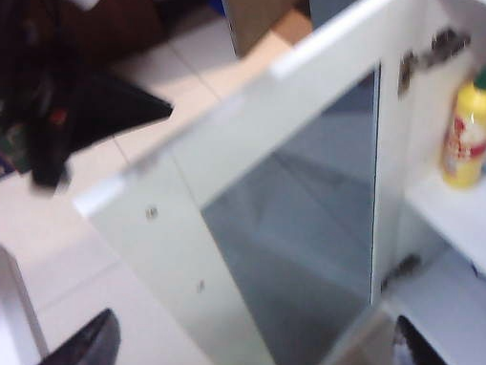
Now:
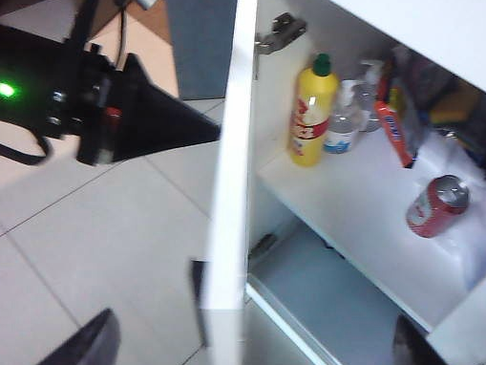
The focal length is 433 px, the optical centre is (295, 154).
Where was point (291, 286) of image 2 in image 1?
[437, 315]
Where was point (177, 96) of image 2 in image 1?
[319, 111]
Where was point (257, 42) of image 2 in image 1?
[412, 58]
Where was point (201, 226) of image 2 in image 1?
hidden
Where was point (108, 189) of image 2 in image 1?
hidden
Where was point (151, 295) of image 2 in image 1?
hidden
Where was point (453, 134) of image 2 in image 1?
out of view
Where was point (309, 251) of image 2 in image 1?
[458, 279]
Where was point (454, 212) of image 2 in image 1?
out of view
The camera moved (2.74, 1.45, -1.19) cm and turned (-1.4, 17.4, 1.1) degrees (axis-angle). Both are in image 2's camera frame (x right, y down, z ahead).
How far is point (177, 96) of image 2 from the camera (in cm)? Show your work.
Same point in image 1: (319, 111)
Lens distortion: small
Corrected for the turn = (319, 111) rotated by (1.4, -17.4, -1.1) degrees = (184, 100)
Shift in x = 184 − 177 = 7 px, too small to triangulate
Depth ≈ 157.3 cm
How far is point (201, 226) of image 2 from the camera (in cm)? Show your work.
Same point in image 1: hidden, so can't triangulate
Depth ≈ 124.9 cm
